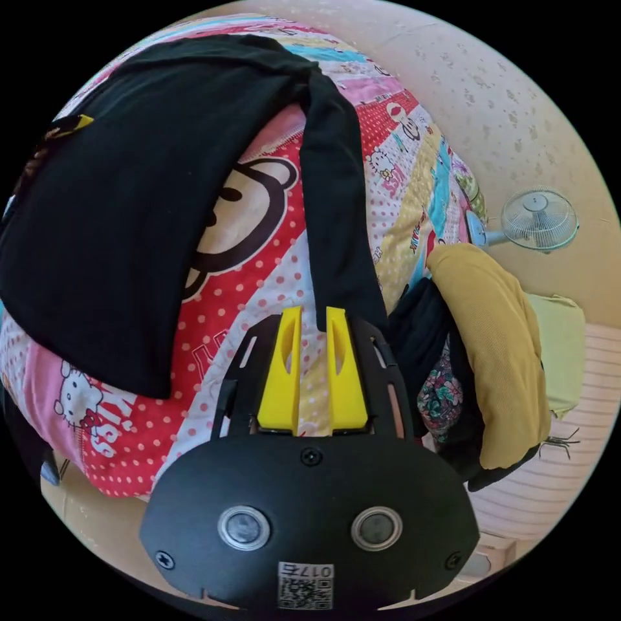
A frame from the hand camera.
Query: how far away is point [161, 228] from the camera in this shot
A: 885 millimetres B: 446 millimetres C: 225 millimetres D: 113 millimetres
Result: D
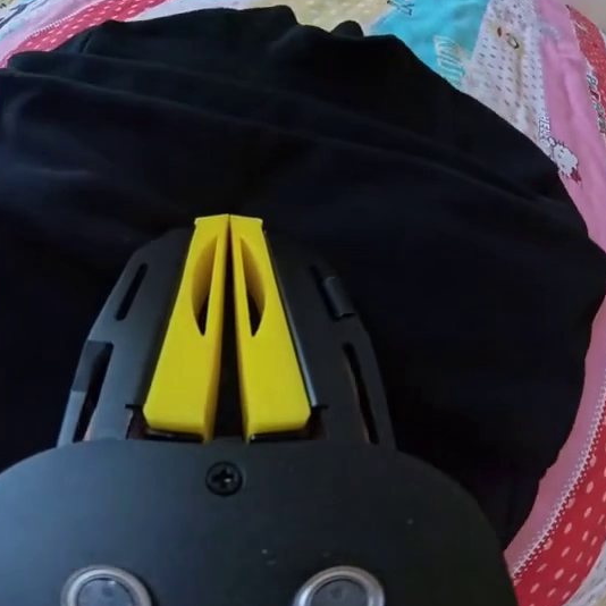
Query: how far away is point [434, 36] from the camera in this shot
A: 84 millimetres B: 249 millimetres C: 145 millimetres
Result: B
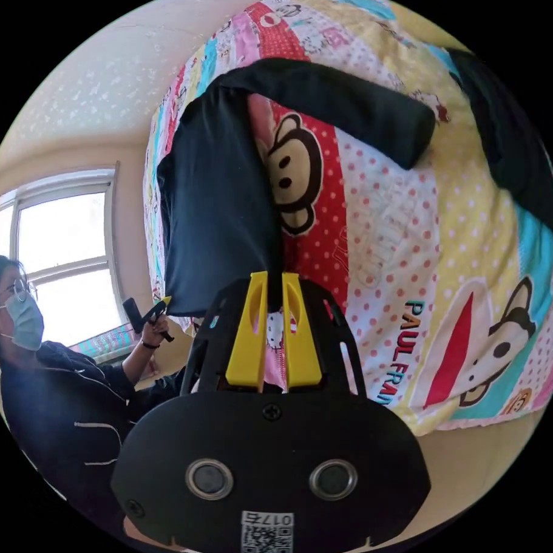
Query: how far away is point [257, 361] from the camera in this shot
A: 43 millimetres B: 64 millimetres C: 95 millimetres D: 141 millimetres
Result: B
